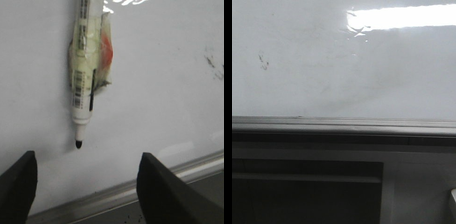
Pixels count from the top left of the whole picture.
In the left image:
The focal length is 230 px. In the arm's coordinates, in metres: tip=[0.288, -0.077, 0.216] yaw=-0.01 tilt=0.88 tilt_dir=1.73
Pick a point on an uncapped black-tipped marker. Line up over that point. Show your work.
Uncapped black-tipped marker: at (82, 84)
Where the gripper would land: (106, 196)
Offset right in the image ≈ -0.004 m
Offset up in the image ≈ 0.051 m
Image right, in the arm's axes = (cos(yaw), sin(yaw)) = (cos(-0.01), sin(-0.01)) = (1.000, -0.010)
Image up, in the arm's axes = (-sin(yaw), cos(yaw)) = (0.010, 1.000)
Move = offset right × image right + offset up × image up = -0.004 × (1.000, -0.010) + 0.051 × (0.010, 1.000) = (-0.003, 0.051) m
Goal = tip + move = (0.288, -0.077) + (-0.003, 0.051) = (0.285, -0.026) m
Length of the move = √((-0.003)² + 0.051²) = 0.051 m
Lined up already (within 0.02 m)? 0.051 ≥ 0.02, so no
